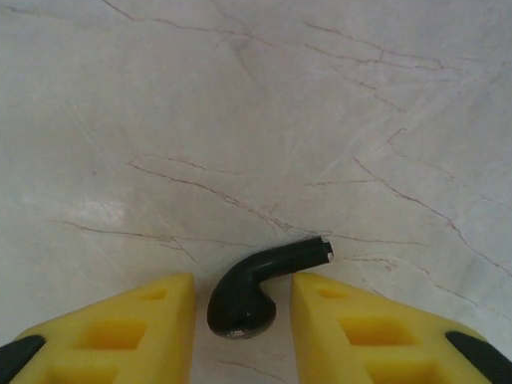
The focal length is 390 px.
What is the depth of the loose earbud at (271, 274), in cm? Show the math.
Actual size: about 3.0 cm
Edges: (215, 334), (304, 239)
Size in the image = sqrt((304 - 215)^2 + (334 - 239)^2) = 130 px
Depth = focal length * actual size / size in the image = 390 * 3.0 / 130 = 9.0 cm
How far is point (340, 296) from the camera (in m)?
0.08
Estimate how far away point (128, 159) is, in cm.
8.8
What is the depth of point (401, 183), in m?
0.09
